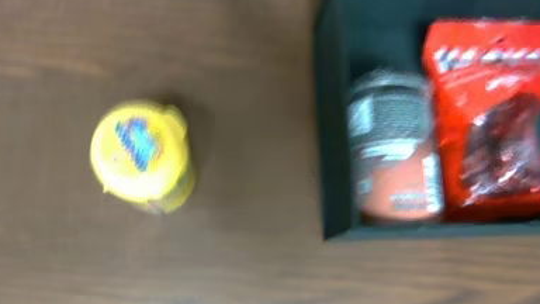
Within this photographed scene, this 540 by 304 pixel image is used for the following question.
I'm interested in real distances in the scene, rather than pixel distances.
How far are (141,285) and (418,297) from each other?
0.692 ft

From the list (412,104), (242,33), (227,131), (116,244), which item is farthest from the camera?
(242,33)

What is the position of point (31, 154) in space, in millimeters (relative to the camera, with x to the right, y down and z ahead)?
(-186, 2, 353)

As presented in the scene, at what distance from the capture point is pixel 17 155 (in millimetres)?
352

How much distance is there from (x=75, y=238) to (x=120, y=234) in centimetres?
3.4

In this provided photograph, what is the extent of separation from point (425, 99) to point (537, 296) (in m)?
0.18

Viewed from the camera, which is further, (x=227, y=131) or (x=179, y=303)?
(x=227, y=131)

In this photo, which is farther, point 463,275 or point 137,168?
point 463,275

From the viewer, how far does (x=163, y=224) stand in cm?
34.6

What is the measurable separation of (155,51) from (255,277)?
20.2 centimetres

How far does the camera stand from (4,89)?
36.5 cm

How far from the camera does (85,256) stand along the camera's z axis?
0.34 metres

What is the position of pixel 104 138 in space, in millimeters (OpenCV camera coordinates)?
(-97, -8, 266)

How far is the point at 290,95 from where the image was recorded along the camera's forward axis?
1.254 feet

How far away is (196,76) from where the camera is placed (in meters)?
0.38

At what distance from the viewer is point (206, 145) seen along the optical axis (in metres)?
0.36

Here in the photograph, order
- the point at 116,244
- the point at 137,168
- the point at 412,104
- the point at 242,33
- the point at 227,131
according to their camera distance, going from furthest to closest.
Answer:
the point at 242,33 > the point at 227,131 > the point at 116,244 > the point at 412,104 > the point at 137,168

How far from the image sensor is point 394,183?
29.4 cm

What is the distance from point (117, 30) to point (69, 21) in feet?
0.13

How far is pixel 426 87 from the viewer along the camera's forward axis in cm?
32.2

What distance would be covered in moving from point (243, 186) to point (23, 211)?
169mm

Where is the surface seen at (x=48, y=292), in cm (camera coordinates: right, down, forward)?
(-16.4, 10.3, 32.6)

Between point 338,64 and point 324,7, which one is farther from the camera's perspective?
point 324,7
